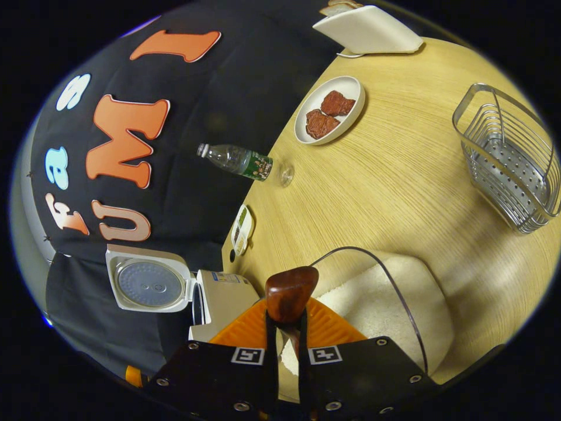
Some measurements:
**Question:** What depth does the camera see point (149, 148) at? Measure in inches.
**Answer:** About 19.5 in from the camera.

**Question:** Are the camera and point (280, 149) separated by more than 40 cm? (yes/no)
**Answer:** Yes

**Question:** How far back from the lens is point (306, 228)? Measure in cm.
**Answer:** 36.0 cm from the camera.

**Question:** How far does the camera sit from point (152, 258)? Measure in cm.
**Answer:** Maybe 35.6 cm.

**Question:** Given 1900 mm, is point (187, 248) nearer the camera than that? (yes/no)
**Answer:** Yes

